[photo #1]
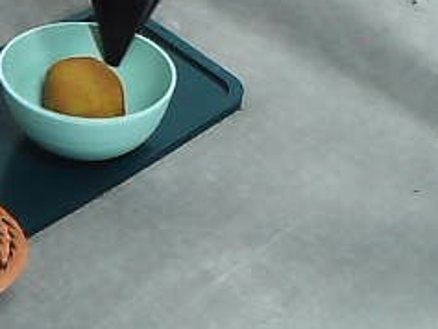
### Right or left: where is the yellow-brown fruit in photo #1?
left

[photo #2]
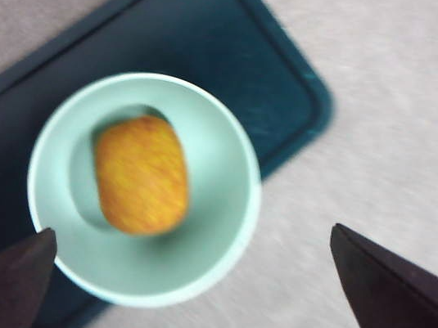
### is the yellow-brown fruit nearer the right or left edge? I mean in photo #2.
left

